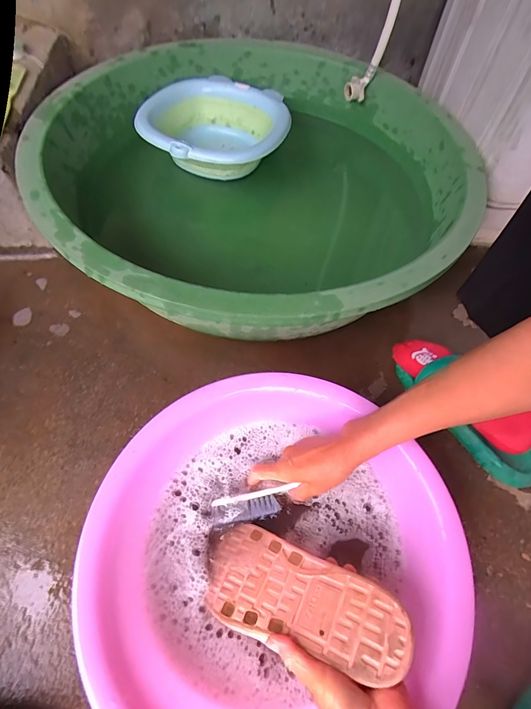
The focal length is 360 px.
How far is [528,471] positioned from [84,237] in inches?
26.91

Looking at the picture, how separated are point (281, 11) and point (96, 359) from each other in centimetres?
85.9

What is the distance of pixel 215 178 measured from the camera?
0.748 metres

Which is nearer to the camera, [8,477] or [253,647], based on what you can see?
[253,647]

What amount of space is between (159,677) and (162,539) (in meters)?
0.126

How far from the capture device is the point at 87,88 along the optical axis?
70.1 centimetres

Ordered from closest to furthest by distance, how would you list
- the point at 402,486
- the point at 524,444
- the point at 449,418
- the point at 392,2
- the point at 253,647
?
the point at 449,418 → the point at 253,647 → the point at 402,486 → the point at 524,444 → the point at 392,2

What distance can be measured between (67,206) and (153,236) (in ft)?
0.737

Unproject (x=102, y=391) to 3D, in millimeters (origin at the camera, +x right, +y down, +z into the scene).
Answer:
(-256, 60, 575)

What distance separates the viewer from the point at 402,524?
43.0 centimetres

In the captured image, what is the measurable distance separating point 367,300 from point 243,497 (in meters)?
0.291

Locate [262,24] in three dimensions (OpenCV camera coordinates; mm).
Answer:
(-6, -741, 840)

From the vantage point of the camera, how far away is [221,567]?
1.351ft

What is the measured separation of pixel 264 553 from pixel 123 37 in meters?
1.059

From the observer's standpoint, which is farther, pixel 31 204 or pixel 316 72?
pixel 316 72

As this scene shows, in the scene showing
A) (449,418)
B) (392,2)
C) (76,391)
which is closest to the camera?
(449,418)

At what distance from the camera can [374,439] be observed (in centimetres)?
38.4

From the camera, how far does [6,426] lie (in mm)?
538

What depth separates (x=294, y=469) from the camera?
1.402 ft

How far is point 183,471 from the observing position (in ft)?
1.542

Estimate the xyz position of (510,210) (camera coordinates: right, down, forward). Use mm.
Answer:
(471, -274, 690)

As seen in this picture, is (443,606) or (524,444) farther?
(524,444)

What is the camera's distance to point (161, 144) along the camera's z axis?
0.671 meters
